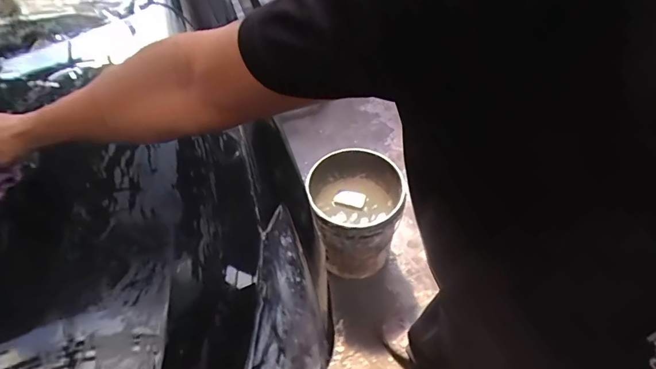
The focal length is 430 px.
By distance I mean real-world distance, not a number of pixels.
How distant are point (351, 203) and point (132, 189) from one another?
83.0cm

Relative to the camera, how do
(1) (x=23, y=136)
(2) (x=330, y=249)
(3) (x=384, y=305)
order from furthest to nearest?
(3) (x=384, y=305) > (2) (x=330, y=249) > (1) (x=23, y=136)

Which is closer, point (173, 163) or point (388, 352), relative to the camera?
point (173, 163)

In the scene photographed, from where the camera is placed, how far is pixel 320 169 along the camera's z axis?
137.6 centimetres

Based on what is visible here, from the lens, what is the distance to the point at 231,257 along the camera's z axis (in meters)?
0.648

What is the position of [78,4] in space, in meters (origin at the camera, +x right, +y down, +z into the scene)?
(-0.467, -0.336, 0.804)

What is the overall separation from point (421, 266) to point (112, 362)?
1.100 metres

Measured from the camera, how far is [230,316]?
2.024 ft

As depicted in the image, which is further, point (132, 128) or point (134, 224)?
point (134, 224)

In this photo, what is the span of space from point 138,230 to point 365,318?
93.2cm

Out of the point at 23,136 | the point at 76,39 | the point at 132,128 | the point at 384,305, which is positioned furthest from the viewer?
the point at 384,305

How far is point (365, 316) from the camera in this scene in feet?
4.547

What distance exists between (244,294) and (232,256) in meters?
0.060

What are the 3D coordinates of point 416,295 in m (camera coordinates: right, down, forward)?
(0.294, 0.367, 1.427)

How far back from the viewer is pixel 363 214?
135.3 centimetres

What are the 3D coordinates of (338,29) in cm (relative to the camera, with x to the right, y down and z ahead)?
(0.7, -9.9, 27.3)

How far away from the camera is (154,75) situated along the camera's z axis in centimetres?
38.7

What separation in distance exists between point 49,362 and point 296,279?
2.515 feet

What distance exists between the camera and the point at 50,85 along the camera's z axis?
0.712 meters

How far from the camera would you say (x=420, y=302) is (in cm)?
141.2

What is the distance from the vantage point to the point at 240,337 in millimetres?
614

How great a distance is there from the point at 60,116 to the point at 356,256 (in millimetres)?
985

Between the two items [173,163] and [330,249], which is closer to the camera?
[173,163]
